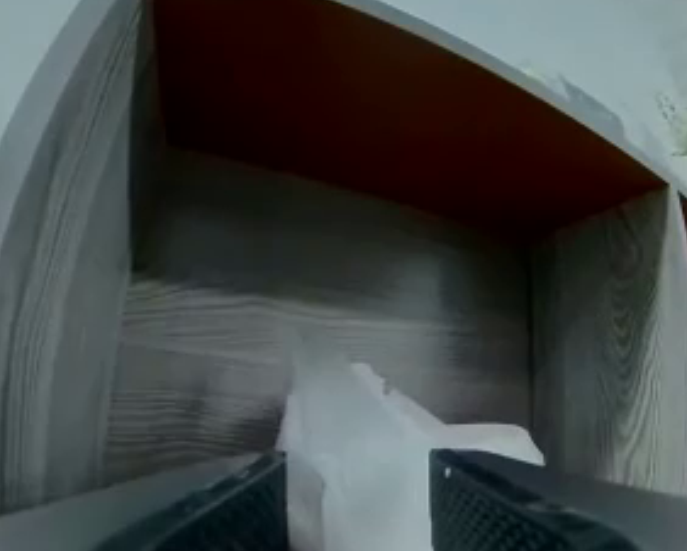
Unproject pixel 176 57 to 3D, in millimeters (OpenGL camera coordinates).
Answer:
(-73, 94, -139)

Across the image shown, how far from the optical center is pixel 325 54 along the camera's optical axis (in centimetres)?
13.7

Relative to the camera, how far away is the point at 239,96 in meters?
0.16

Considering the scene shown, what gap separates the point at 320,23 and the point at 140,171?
109mm

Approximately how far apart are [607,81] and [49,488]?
0.75m

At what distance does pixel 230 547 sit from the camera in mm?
68

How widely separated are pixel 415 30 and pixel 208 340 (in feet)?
0.58

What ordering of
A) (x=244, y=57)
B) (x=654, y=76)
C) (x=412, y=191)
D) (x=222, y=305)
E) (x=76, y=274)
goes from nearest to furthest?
(x=76, y=274)
(x=244, y=57)
(x=222, y=305)
(x=412, y=191)
(x=654, y=76)

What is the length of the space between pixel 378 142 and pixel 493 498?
0.570 ft

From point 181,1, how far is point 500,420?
30.7 centimetres

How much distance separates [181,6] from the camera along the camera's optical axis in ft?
0.38

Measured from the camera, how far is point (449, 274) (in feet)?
0.86

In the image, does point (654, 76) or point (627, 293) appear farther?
point (654, 76)

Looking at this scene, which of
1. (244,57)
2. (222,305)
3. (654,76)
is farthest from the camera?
(654,76)

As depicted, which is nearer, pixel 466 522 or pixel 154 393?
pixel 466 522

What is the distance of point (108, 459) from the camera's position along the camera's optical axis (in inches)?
6.29

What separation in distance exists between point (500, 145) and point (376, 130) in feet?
0.22

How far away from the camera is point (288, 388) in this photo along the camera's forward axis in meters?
0.20

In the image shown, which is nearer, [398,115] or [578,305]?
[398,115]

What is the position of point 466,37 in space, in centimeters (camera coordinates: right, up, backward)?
(12.9, 25.5, -34.1)

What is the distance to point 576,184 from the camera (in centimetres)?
20.3

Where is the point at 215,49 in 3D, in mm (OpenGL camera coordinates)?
(-54, 94, -136)

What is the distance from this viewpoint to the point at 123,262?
0.17m
